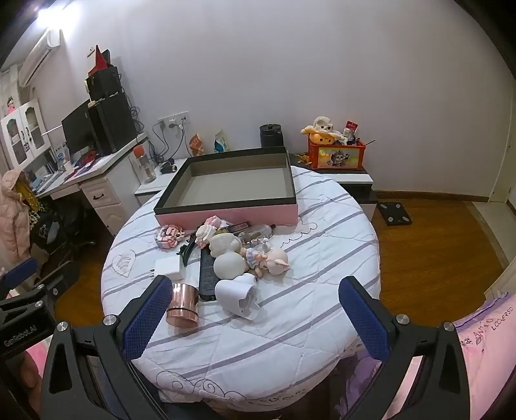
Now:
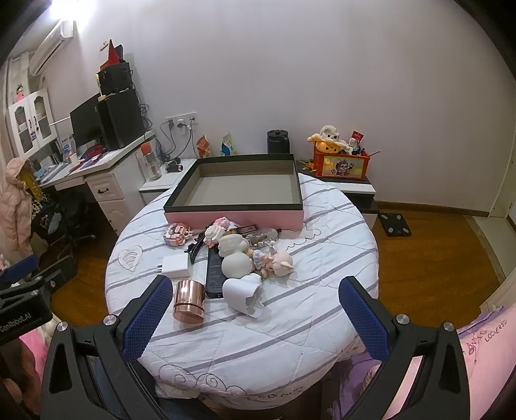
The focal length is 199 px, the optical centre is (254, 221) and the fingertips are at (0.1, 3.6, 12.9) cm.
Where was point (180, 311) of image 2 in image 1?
[173, 316]
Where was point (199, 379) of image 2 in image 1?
[196, 385]
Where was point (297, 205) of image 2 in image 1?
[290, 199]
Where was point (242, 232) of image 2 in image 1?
[234, 230]
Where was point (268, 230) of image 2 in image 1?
[261, 226]
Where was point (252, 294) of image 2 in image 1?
[245, 295]
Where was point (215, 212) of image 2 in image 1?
[207, 211]
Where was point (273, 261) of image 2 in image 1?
[267, 259]
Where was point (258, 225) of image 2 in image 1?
[251, 222]
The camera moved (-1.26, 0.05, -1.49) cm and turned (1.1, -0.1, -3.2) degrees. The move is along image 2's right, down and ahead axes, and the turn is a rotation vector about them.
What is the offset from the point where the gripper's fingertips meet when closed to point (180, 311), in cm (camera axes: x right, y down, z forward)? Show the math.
Same point in image 1: (173, 316)
Lens distortion: too large to triangulate
Depth ≈ 24.1 cm
Right of the camera ≈ -10.1 cm
Down from the camera ≈ 12.3 cm
From the fingertips = (right, down, depth) - fingertips = (-10.1, 12.3, 24.1) - (0.1, 3.6, 12.9) = (-10.2, 8.7, 11.2) cm
Between the fingers? no
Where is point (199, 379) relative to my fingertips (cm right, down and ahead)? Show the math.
Same point in image 1: (196, 385)
Lens distortion: too large to triangulate
Depth ≈ 19.4 cm
Right of the camera ≈ -7.2 cm
Down from the camera ≈ 20.7 cm
From the fingertips = (right, down, depth) - fingertips = (-7.2, 20.7, 19.4) - (0.1, 3.6, 12.9) = (-7.3, 17.1, 6.5) cm
Between the fingers? no
